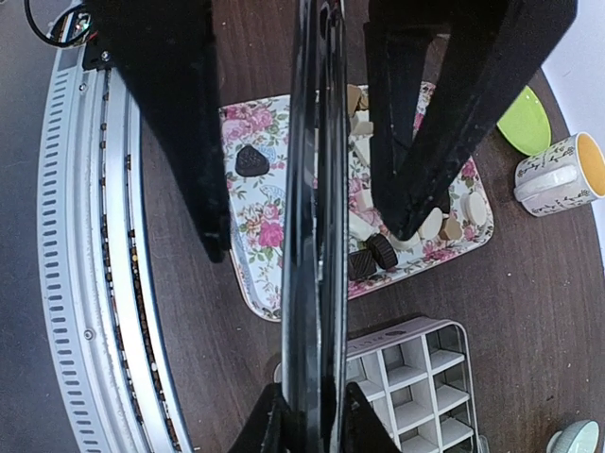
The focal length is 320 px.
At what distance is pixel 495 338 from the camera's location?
33.9 centimetres

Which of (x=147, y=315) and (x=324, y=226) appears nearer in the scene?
(x=324, y=226)

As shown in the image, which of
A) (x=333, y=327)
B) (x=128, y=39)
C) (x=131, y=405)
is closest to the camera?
(x=128, y=39)

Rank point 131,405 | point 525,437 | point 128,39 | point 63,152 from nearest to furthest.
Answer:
point 128,39 → point 131,405 → point 63,152 → point 525,437

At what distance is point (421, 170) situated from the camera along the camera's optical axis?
7.4 cm

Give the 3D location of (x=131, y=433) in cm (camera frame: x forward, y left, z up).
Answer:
(23.9, 17.5, -20.9)

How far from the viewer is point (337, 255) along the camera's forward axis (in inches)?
2.96

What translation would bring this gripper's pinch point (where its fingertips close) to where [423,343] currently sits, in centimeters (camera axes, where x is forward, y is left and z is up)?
(17.3, -10.3, -5.4)

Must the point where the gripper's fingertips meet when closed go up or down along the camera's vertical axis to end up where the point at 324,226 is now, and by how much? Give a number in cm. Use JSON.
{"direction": "up", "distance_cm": 5.4}

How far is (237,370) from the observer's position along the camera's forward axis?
277 mm

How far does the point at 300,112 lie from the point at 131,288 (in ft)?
0.881

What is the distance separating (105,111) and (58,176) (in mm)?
90

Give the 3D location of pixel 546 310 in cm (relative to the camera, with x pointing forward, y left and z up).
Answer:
(36.6, -34.9, -12.6)

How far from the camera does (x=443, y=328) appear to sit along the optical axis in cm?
29.5

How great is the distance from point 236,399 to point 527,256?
408mm

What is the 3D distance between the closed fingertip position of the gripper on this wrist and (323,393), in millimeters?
26

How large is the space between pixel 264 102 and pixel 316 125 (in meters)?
0.261

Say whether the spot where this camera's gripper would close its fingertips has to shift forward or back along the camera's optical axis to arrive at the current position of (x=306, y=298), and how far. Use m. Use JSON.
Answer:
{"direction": "back", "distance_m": 0.020}

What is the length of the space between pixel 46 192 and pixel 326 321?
346 millimetres

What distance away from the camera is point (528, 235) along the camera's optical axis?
38.0 centimetres

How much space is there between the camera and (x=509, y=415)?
32.5cm

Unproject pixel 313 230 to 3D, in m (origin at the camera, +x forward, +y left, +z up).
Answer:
(0.074, -0.001, -0.002)

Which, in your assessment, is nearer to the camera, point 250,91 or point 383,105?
point 383,105

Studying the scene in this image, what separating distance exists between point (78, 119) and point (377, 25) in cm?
34.6

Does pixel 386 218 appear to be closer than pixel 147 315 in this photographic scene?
Yes

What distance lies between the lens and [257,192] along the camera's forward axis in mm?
307

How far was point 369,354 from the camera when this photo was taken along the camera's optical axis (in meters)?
0.272
